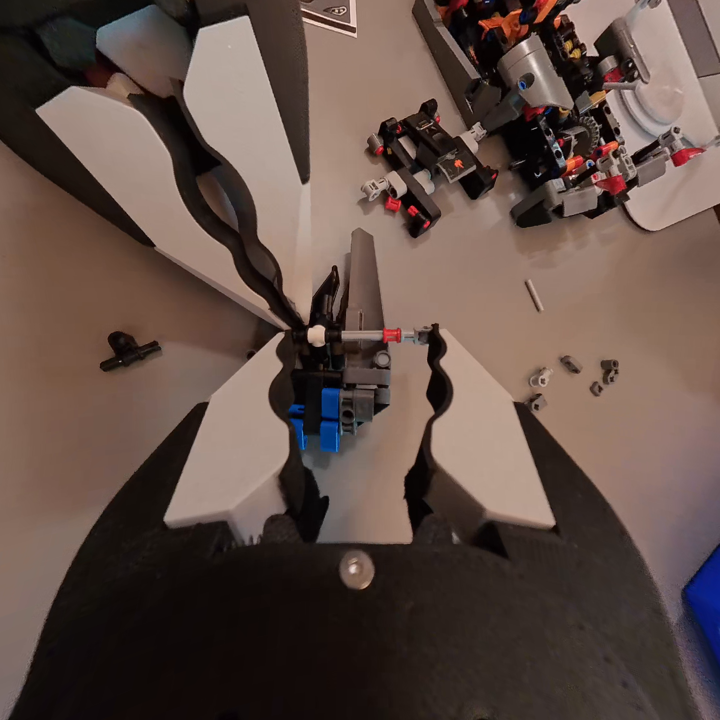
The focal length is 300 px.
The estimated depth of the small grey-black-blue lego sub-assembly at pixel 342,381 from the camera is 5.6in.
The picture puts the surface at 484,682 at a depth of 1.5in.
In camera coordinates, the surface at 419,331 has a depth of 5.5in.
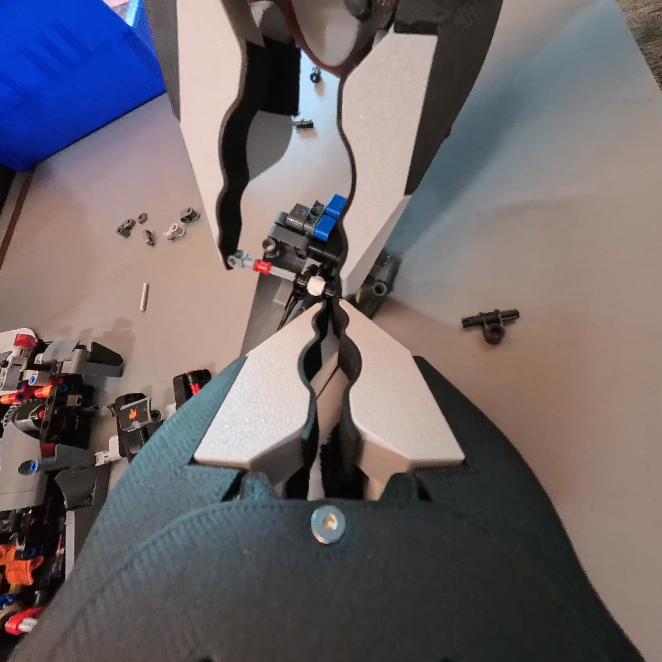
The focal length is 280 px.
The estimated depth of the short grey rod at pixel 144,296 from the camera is 8.8in.
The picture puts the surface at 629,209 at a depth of 5.0in.
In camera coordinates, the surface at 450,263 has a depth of 5.9in.
